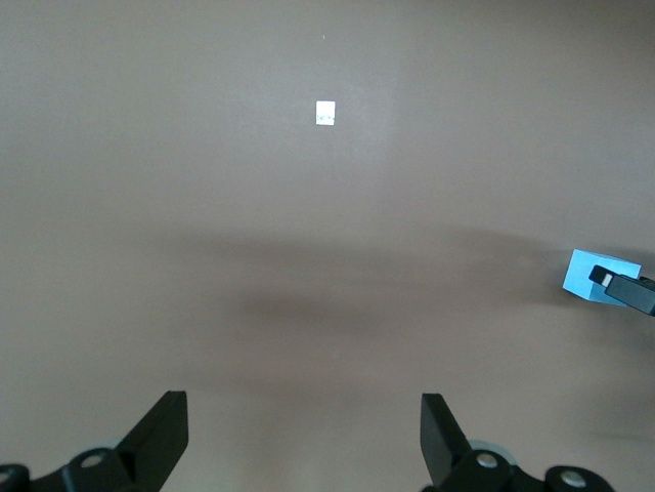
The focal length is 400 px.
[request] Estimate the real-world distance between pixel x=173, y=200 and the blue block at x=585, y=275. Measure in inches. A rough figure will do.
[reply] ~23 inches
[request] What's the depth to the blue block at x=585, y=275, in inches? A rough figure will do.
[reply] ~22 inches
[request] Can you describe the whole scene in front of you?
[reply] My two black gripper fingers reach in from the bottom over a smooth, mostly bare grey-brown surface. Near the top centre is a small white square with faint marks on it. At the right edge, a black part that looks like another gripper's finger is at a light blue block, and soft shadows stretch across the middle.
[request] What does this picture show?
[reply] It shows a plain greyish surface with a small white square on it, a light blue block touched by a black gripper-like part at the right, and two black gripper fingers at the bottom edge.
